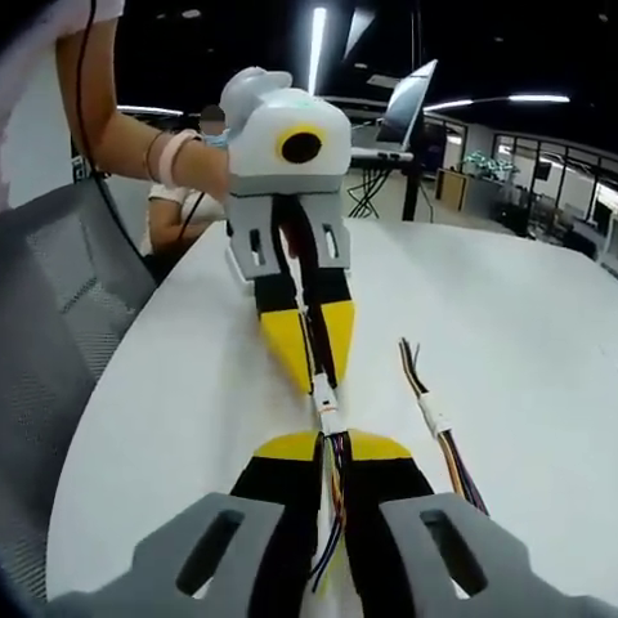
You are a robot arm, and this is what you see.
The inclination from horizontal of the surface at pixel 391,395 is 0°.
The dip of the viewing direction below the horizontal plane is 35°.
